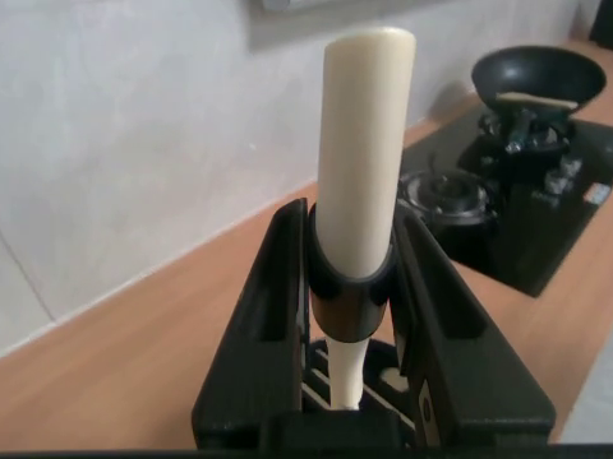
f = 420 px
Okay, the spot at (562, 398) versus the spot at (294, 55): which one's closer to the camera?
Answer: spot at (562, 398)
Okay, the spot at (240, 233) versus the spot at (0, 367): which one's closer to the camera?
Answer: spot at (0, 367)
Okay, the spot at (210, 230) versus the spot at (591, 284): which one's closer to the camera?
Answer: spot at (591, 284)
